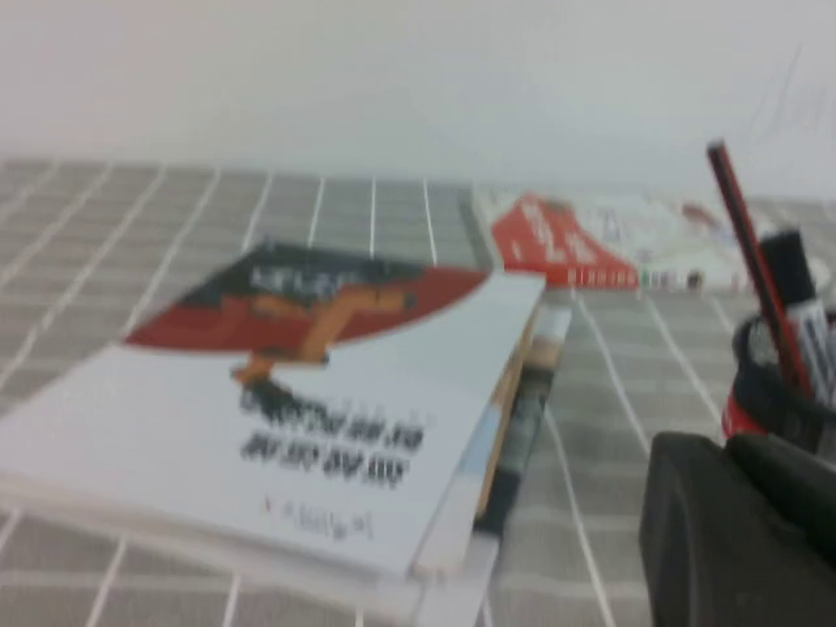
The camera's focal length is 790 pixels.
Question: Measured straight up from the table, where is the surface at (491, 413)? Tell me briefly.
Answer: Measured up from the table, the surface at (491, 413) is at 1.9 centimetres.

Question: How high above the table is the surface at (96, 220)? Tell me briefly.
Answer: The surface at (96, 220) is 0.0 centimetres above the table.

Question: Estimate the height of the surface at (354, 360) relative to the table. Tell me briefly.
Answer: The surface at (354, 360) is 1.5 centimetres above the table.

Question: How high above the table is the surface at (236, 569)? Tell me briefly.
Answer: The surface at (236, 569) is 0.0 centimetres above the table.

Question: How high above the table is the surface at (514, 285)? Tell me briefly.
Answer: Measured up from the table, the surface at (514, 285) is at 1.8 centimetres.

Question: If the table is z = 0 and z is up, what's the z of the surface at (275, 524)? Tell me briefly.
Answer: Measured up from the table, the surface at (275, 524) is at 1.6 centimetres.

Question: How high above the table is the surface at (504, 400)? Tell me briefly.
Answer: Measured up from the table, the surface at (504, 400) is at 1.8 centimetres.

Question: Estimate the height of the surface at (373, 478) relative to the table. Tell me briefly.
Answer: The surface at (373, 478) is 1.8 centimetres above the table.

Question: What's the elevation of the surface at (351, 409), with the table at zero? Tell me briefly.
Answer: Relative to the table, the height of the surface at (351, 409) is 1.6 centimetres.

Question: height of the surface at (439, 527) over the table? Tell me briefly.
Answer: Relative to the table, the height of the surface at (439, 527) is 2.0 centimetres.

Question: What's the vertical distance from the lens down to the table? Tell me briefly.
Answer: The lens's height over the table is 23.7 centimetres.

